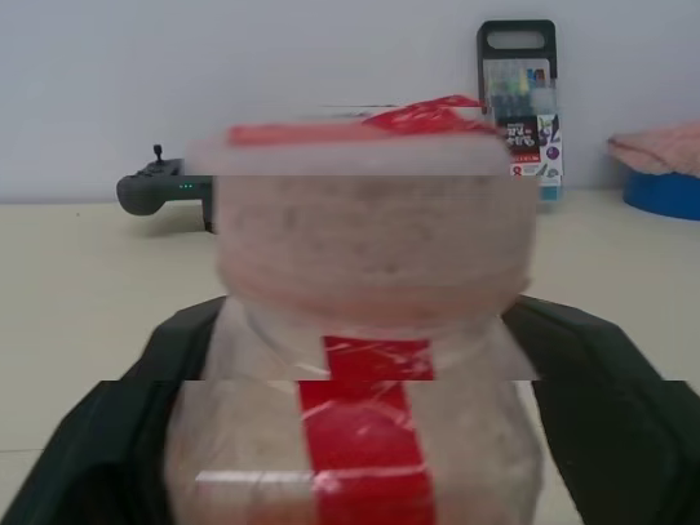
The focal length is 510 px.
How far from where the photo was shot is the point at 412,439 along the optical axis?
0.065m

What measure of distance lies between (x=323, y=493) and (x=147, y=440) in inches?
0.89

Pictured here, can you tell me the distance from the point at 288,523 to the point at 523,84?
56.5 centimetres

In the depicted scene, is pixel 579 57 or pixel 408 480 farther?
pixel 579 57

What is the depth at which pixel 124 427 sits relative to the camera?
61 mm

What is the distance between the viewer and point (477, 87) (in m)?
0.577

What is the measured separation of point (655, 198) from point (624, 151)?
0.201 feet

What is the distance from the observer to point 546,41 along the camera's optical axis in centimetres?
55.3

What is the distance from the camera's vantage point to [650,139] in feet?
1.761

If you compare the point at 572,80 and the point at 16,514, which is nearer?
the point at 16,514

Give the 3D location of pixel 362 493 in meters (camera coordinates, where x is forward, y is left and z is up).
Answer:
(0.061, -0.001, -0.028)

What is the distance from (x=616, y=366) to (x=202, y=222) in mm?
486

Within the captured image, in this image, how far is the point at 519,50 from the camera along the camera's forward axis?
0.552 meters

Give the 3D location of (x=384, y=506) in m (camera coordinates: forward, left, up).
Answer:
(0.061, -0.004, -0.030)

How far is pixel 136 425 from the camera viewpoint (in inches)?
2.43

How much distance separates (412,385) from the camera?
0.070 m

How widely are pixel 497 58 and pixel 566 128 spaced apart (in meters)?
0.122

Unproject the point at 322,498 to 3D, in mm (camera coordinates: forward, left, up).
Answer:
(60, 3, -28)

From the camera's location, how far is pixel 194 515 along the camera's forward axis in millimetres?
63

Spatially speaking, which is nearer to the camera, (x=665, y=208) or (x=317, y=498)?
(x=317, y=498)
